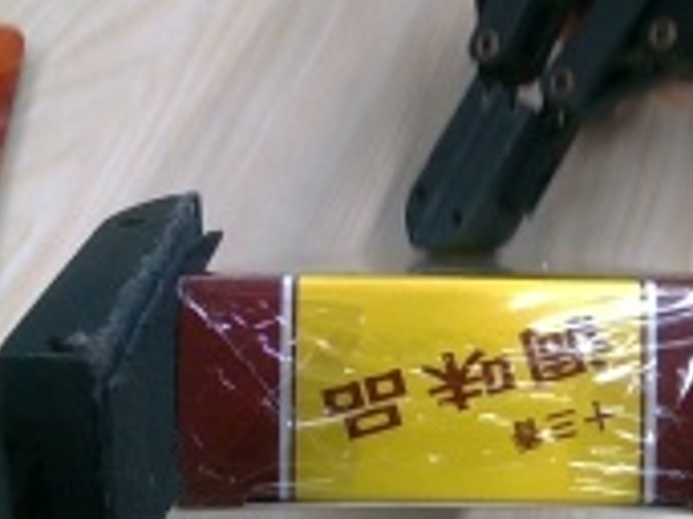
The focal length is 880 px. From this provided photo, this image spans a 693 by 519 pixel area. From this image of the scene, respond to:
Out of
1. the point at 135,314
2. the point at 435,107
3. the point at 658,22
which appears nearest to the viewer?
the point at 135,314

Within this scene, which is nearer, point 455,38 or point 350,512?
point 350,512

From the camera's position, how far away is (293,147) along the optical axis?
9.63 inches

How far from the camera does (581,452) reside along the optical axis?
3.10 inches

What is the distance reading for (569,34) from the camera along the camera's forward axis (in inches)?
7.63

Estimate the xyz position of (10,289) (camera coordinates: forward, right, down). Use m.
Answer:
(0.216, -0.081, 0.007)

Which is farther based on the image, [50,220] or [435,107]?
[435,107]

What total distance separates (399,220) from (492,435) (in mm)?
154

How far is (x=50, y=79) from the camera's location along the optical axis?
0.260m

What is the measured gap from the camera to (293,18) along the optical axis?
0.278 m

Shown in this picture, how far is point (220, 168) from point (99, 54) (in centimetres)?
6.2

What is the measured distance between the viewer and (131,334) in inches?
2.86

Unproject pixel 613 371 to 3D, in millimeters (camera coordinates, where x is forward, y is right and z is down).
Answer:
(78, 24, 10)

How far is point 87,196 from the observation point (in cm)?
23.3

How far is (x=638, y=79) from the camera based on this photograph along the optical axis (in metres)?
0.182

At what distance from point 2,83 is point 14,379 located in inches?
8.13

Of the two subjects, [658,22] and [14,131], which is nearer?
[658,22]

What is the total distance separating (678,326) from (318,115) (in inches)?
7.29

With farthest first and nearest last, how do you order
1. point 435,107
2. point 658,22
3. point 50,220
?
point 435,107 > point 50,220 > point 658,22

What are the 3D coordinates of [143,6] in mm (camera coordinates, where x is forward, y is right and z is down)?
(281, -65, -82)

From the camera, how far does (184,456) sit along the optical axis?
0.086 metres

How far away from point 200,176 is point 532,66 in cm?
9.4

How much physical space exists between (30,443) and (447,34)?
229mm
